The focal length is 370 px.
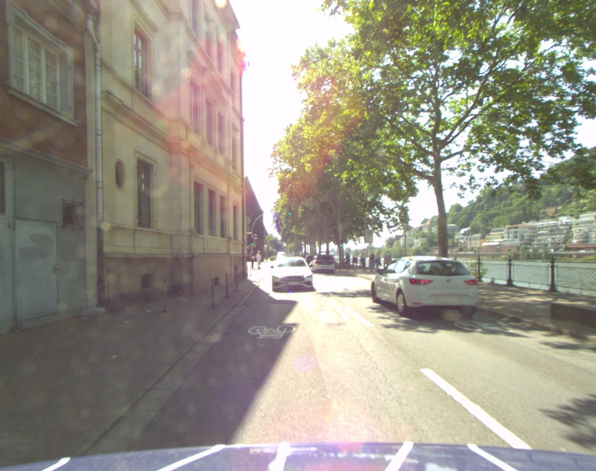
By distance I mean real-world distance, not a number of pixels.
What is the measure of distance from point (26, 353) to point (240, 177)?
17926 mm

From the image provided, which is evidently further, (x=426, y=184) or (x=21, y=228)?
(x=426, y=184)

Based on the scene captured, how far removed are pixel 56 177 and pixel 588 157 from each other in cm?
1970

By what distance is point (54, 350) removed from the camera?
609 centimetres

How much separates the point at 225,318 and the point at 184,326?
1.56 metres

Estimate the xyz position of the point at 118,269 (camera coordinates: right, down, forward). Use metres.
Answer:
(-4.95, 0.96, 9.80)

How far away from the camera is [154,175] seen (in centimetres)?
1200

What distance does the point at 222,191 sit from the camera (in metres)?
18.0

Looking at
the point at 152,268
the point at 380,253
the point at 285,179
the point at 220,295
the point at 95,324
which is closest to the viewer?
the point at 95,324

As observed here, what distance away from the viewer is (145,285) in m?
11.6

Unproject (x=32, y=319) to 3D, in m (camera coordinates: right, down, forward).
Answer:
(-5.49, 1.74, 7.23)

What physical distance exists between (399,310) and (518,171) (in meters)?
12.8

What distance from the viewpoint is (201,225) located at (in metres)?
15.3

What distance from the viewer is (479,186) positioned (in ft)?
63.7

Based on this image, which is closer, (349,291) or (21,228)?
(21,228)

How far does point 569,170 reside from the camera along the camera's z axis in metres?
17.4

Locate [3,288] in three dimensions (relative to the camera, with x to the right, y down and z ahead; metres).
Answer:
(-5.55, 1.00, 6.60)

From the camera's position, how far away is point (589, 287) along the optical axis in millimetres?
11921

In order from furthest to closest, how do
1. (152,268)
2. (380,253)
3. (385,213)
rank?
(385,213), (380,253), (152,268)

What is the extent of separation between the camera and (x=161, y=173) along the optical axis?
12548mm

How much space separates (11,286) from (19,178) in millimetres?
2135

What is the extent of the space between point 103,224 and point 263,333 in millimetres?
5019

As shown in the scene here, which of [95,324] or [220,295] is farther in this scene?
[220,295]
